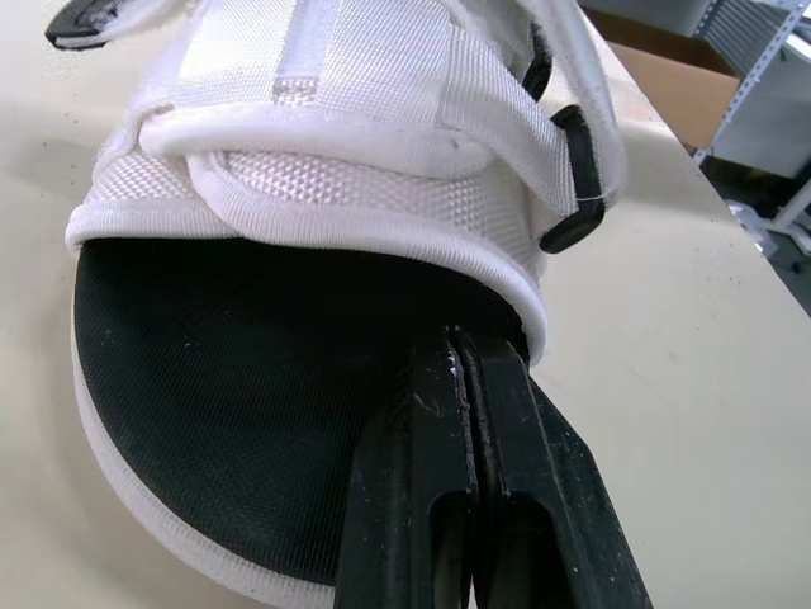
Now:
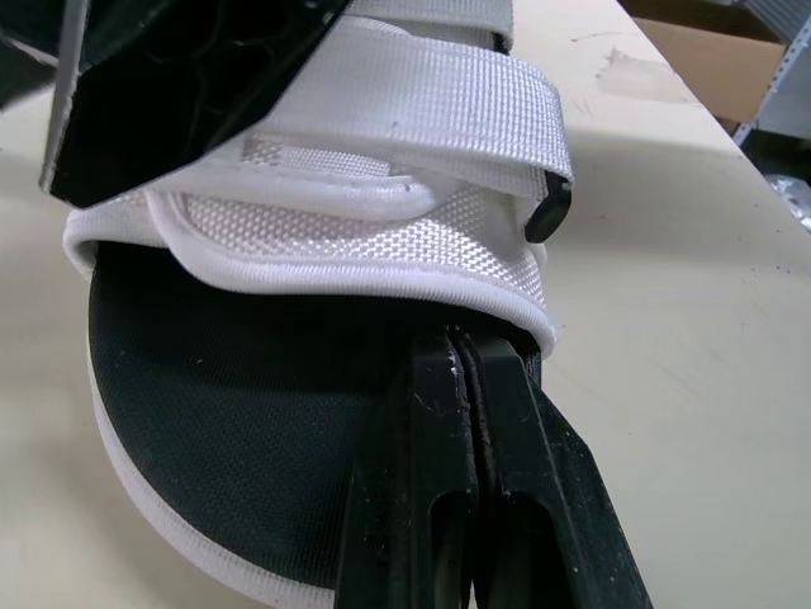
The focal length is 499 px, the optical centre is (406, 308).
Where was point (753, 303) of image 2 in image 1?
[708, 310]
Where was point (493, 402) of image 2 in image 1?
on the gripper
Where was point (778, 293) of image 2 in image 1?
[730, 302]
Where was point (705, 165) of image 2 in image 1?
[667, 180]
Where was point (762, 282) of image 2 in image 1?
[716, 291]
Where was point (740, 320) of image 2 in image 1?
[696, 324]
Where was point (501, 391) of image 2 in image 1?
on the gripper
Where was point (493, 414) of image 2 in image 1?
on the gripper
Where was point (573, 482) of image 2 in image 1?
on the gripper
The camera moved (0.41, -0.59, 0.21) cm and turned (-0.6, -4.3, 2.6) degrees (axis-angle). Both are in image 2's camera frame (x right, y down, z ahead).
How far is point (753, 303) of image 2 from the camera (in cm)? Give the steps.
In image 1: (708, 310)
Lens distortion: small
Without the rotation = (708, 310) rotated by (0.6, 4.3, -2.6) degrees = (761, 289)
Parallax in y = 289 - 303 = -14 px
Pixels from centre = 289 - 308 = -19 px
Depth = (focal length × move down - pixels from centre × move ahead) / parallax = (499 × (-0.59) - (-19) × 0.21) / (-14) = (-294.41 - (-3.99)) / (-14) = -290.42 / (-14) = 20.7 cm
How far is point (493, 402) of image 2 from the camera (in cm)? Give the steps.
In image 1: it moves with the camera, so can't triangulate
Depth ≈ 6.7 cm
